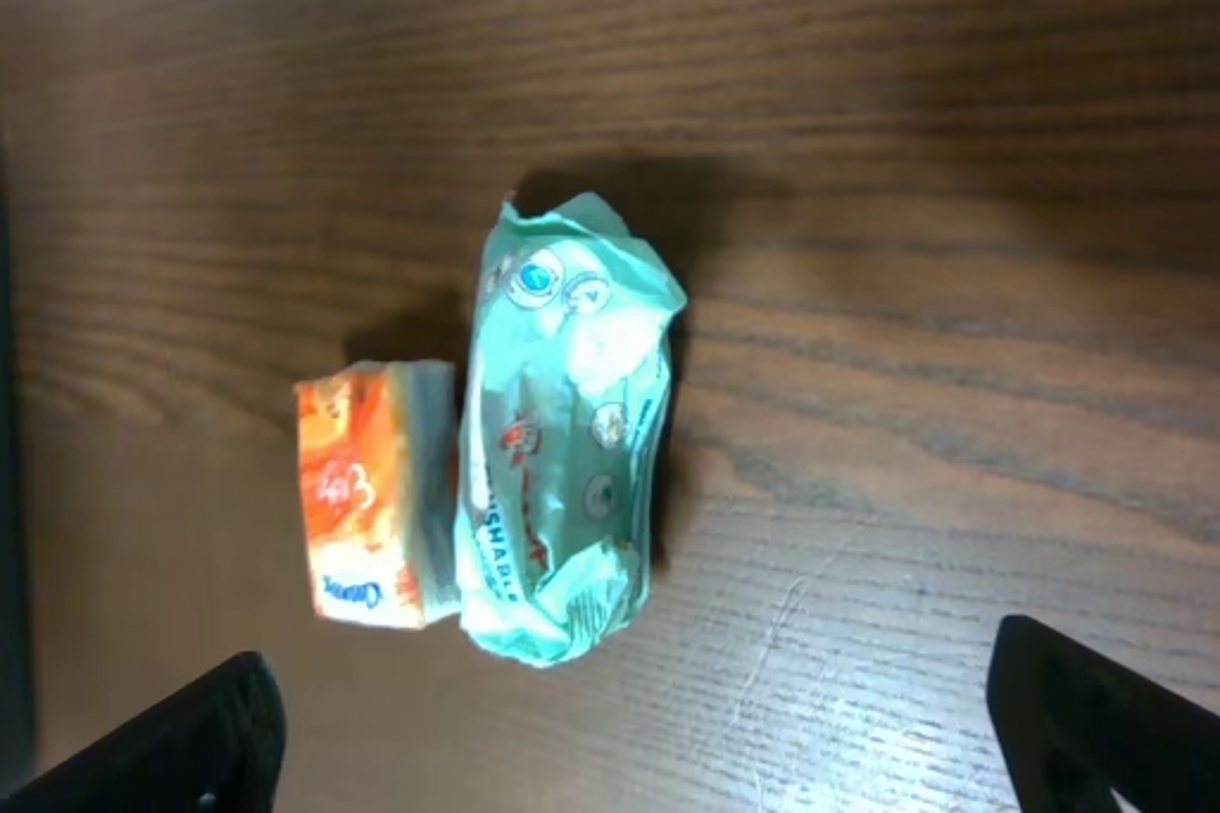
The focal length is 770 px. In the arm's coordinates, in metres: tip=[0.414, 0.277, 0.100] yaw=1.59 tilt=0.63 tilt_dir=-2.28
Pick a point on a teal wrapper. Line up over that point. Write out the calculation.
Teal wrapper: pixel (567, 391)
Where the gripper would land: (822, 557)
Gap right in the image ≈ -0.052 m
Gap up in the image ≈ 0.040 m
Image right, in the arm's axes = (cos(yaw), sin(yaw)) = (cos(1.59), sin(1.59)) = (-0.019, 1.000)
Image up, in the arm's axes = (-sin(yaw), cos(yaw)) = (-1.000, -0.019)
Move = gap right × image right + gap up × image up = -0.052 × (-0.019, 1.000) + 0.040 × (-1.000, -0.019) = (-0.039, -0.053) m
Goal = tip + move = (0.414, 0.277) + (-0.039, -0.053) = (0.375, 0.224) m
Distance to move = √((-0.039)² + (-0.053)²) = 0.066 m
Lined up before the move (within 0.02 m)? 0.066 ≥ 0.02, so no
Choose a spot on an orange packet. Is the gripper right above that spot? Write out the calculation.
Orange packet: pixel (372, 412)
Where the gripper would land: (822, 557)
Gap right in the image ≈ -0.114 m
Gap up in the image ≈ 0.035 m
Image right, in the arm's axes = (cos(yaw), sin(yaw)) = (cos(1.59), sin(1.59)) = (-0.019, 1.000)
Image up, in the arm's axes = (-sin(yaw), cos(yaw)) = (-1.000, -0.019)
Move = gap right × image right + gap up × image up = -0.114 × (-0.019, 1.000) + 0.035 × (-1.000, -0.019) = (-0.033, -0.115) m
Goal = tip + move = (0.414, 0.277) + (-0.033, -0.115) = (0.381, 0.162) m
Distance to move = √((-0.033)² + (-0.115)²) = 0.120 m
Lined up (within 0.02 m)? 0.120 ≥ 0.02, so no
